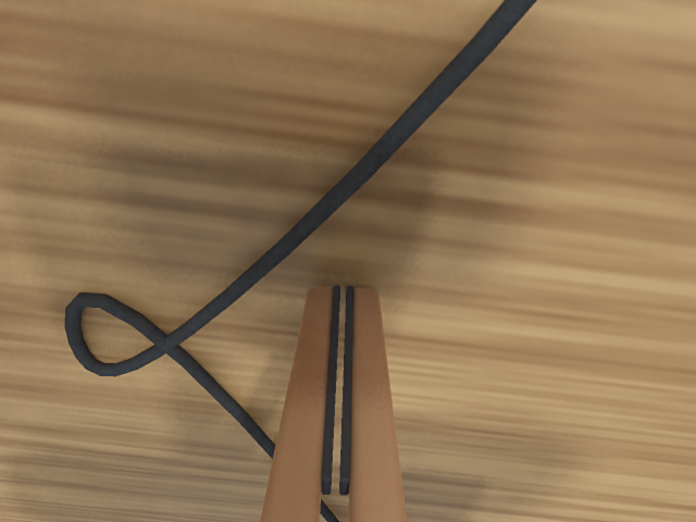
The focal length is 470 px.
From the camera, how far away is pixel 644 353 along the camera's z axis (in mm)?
100

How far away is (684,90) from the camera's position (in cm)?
6.5

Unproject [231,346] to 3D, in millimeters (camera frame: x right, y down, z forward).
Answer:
(-26, 19, 105)

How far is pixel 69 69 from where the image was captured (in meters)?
0.068

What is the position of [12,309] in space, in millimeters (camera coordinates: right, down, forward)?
(-72, 10, 101)

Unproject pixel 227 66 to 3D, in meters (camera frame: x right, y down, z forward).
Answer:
(-0.017, -0.027, 0.066)

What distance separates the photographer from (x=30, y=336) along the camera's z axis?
4.20 inches

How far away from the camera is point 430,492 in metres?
0.145

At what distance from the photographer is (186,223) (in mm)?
84

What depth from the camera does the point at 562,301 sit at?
9.2 cm

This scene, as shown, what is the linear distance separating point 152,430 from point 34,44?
0.101m

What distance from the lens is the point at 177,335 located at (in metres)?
0.100

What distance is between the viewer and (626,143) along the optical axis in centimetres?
7.1
